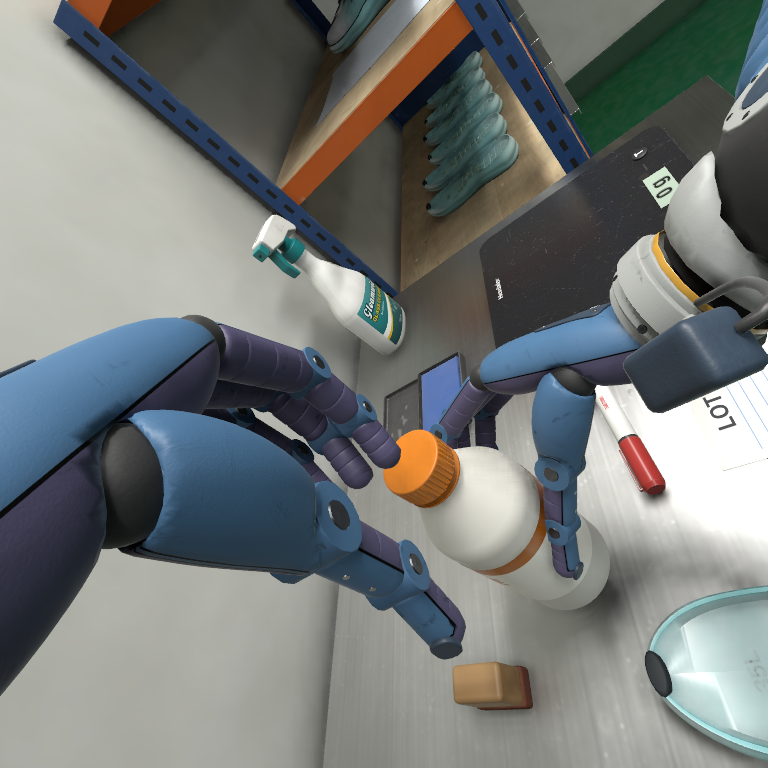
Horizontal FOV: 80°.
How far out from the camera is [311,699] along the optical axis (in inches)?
19.52

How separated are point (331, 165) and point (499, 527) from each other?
692mm

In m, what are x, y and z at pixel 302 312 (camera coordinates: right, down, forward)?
(-0.139, -0.122, 0.775)

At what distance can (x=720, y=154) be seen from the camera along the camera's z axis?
0.525 ft

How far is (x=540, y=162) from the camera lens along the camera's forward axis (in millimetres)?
902

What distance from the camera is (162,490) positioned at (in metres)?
0.08

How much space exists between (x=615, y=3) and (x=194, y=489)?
288.8 cm

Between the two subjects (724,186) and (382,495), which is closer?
(724,186)

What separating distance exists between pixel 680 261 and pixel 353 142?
0.67 metres

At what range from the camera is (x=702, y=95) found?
1.785 ft

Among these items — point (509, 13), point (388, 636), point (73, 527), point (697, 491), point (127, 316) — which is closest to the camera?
point (73, 527)

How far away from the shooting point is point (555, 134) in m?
0.71

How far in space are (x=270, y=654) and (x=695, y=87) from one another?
2.709 feet

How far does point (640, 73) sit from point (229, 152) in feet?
7.48

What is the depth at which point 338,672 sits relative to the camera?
503 mm

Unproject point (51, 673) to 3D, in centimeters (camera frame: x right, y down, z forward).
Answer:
(-25.7, 22.3, 35.2)

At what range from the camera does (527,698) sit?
1.151 feet

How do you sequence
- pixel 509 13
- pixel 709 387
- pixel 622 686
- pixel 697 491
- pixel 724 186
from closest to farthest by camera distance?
pixel 709 387, pixel 724 186, pixel 622 686, pixel 697 491, pixel 509 13

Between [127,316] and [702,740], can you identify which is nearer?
[702,740]

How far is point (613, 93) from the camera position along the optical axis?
220.5cm

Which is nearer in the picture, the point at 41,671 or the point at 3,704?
the point at 3,704

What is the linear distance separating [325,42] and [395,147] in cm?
38.2

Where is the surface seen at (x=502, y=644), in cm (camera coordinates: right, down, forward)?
(10.2, 22.5, 39.4)
